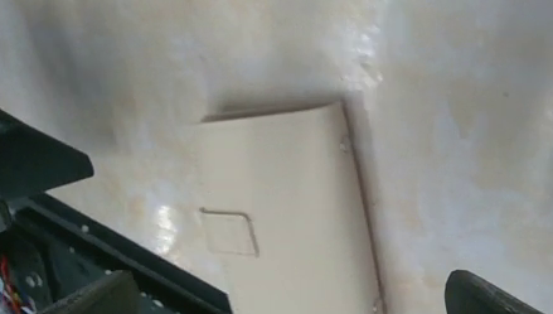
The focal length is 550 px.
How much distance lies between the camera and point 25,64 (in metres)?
0.363

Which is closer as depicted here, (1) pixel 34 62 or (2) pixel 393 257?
(2) pixel 393 257

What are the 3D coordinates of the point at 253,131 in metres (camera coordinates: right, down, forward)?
(-0.009, -0.010, 0.226)

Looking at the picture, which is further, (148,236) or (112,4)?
(148,236)

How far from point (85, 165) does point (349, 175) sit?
0.157 meters

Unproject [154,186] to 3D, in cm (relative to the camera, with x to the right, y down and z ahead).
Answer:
(-7.0, 1.7, 31.9)

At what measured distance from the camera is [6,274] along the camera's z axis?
50.0cm

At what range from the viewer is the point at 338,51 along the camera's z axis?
20.7 centimetres

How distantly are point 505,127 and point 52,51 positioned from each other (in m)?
0.267

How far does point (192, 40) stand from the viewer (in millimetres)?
256

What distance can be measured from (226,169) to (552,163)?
5.17 inches

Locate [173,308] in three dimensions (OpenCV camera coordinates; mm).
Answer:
(-68, 100, 355)

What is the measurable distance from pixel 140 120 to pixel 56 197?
14.4cm

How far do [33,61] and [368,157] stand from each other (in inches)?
9.53

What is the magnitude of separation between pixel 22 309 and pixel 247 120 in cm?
41.1

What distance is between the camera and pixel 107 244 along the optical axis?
391mm

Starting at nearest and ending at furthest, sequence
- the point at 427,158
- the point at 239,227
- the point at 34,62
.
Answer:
the point at 427,158 < the point at 239,227 < the point at 34,62

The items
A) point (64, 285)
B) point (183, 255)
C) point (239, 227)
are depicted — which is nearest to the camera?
point (239, 227)

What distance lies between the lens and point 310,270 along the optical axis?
23.5cm

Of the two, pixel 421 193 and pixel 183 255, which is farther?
pixel 183 255

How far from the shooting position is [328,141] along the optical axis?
21.6 cm

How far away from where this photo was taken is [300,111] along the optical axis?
0.214 m

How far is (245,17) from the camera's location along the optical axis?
23.1cm
